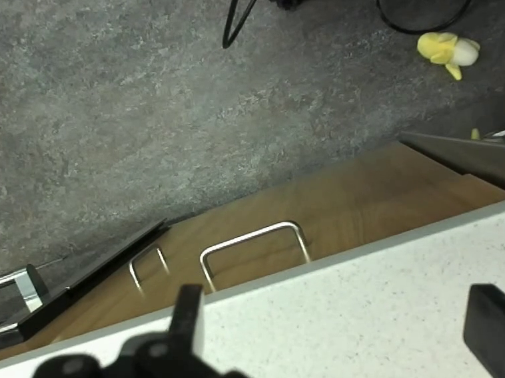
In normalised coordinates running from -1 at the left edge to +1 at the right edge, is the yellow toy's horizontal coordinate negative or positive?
positive
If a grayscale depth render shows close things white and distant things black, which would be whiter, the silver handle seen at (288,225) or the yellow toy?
the silver handle
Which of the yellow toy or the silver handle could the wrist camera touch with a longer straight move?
the yellow toy
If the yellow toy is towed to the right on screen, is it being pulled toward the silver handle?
no
